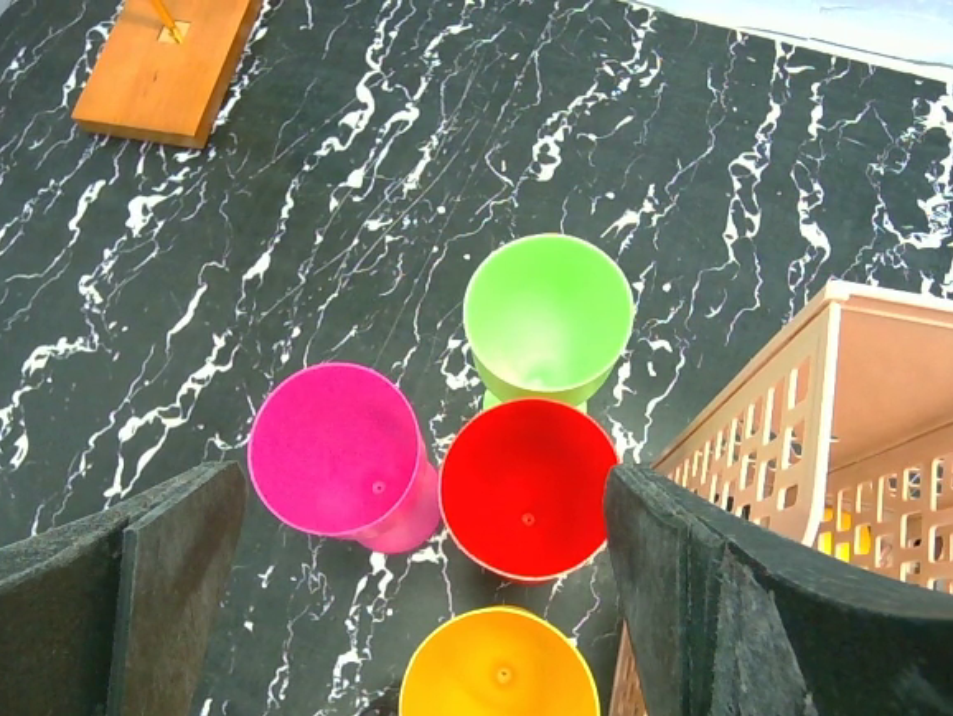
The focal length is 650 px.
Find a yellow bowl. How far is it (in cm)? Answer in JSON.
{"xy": [497, 693], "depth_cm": 36.7}
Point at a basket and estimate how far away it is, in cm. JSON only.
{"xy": [859, 396], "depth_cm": 25.7}
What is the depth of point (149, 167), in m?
0.563
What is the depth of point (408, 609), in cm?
43.8
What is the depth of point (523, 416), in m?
0.315
